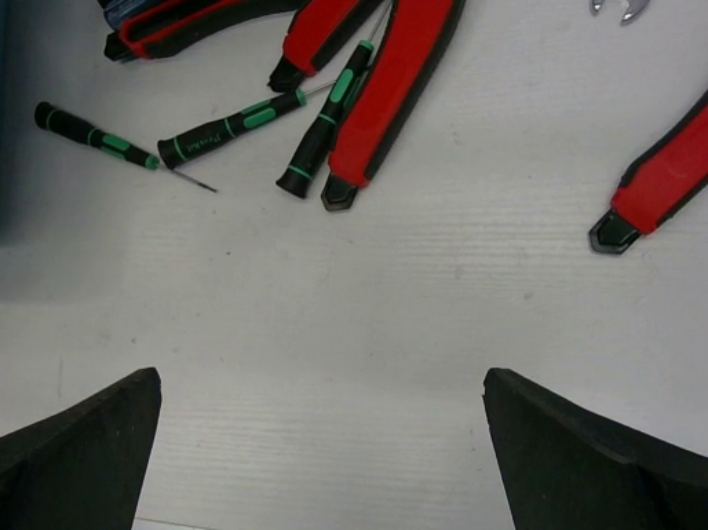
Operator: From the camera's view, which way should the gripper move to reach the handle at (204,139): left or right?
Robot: Left.
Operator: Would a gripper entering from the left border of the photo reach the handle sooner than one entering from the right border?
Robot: Yes.
